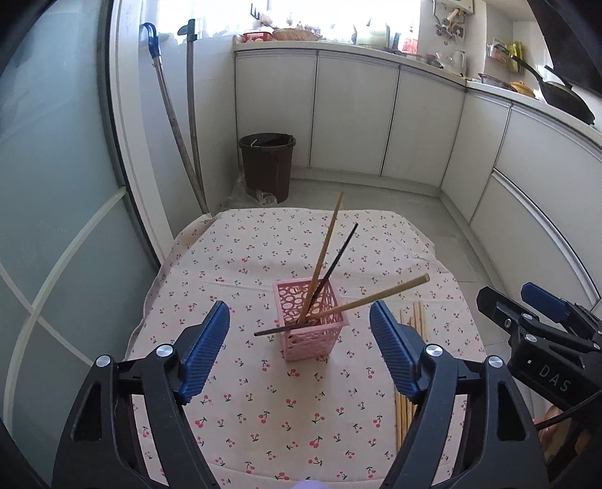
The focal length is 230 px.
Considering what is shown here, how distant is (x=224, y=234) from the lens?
20.11 inches

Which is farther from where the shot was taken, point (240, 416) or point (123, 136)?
point (123, 136)

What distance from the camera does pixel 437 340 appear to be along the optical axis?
328 millimetres

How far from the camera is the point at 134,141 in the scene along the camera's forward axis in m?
0.29

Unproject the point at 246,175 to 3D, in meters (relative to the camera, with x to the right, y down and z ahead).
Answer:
(-0.253, -0.324, 1.020)

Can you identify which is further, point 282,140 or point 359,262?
point 282,140

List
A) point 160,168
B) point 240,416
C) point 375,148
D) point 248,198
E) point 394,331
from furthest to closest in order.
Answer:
1. point 375,148
2. point 248,198
3. point 160,168
4. point 240,416
5. point 394,331

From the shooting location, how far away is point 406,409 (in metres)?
0.24

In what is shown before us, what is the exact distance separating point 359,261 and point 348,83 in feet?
3.04

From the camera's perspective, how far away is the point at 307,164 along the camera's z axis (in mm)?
1220

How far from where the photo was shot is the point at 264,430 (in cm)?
22.5

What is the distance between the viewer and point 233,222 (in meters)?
0.55

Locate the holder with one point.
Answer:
(309,320)

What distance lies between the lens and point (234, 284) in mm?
406

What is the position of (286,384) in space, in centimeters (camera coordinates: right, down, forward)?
(-2.1, 19.1, 27.8)

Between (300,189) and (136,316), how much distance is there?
3.326ft

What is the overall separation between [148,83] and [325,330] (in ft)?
2.12

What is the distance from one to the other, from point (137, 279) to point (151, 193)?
168 millimetres
